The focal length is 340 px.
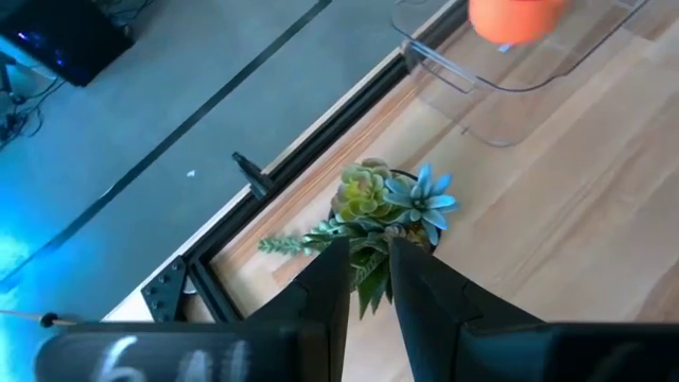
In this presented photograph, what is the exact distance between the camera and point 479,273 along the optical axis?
0.32 metres

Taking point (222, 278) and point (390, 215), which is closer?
point (390, 215)

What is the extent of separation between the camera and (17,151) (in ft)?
7.31

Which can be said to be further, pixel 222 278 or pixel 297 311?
pixel 222 278

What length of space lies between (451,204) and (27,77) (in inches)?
135.27

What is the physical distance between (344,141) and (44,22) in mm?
2549

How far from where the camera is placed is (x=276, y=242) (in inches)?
15.00

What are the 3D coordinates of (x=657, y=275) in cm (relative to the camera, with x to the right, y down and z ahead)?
(25.9, 6.7, 27.9)

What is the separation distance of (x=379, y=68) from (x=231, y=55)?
5.874 ft

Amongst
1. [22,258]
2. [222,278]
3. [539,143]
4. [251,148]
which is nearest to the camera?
[539,143]

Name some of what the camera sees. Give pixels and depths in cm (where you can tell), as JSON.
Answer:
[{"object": "small spiky plant", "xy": [384, 204]}, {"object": "clear basket", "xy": [499, 90]}, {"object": "black frame rail", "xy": [265, 181], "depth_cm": 39.5}]

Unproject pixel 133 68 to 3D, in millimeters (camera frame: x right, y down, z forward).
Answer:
(-1356, -816, 2212)

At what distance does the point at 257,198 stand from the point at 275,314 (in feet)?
1.15

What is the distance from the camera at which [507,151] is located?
1.170 ft

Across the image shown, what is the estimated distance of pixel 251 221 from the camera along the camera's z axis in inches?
16.17

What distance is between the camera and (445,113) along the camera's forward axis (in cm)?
39.6

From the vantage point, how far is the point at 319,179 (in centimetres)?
40.8

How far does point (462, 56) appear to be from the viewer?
418 mm
